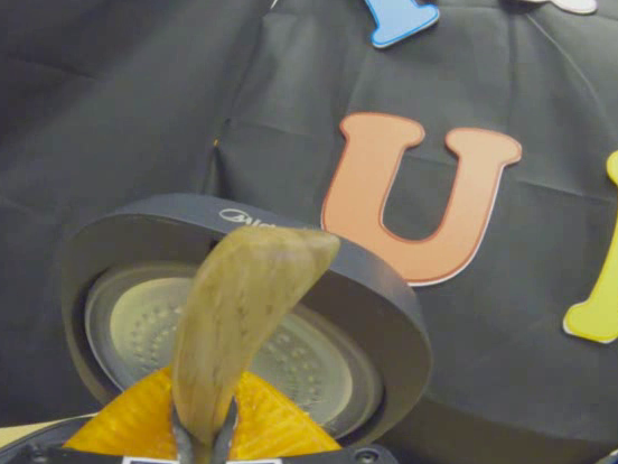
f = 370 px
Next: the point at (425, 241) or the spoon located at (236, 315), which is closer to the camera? That's the spoon located at (236, 315).
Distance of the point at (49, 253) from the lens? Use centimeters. Roughly 75.3 cm from the viewpoint.
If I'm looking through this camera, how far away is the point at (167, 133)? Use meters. It's 0.827 m away.
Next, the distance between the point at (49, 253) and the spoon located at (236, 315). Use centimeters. ~90.9 cm
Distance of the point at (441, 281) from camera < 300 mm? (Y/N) N
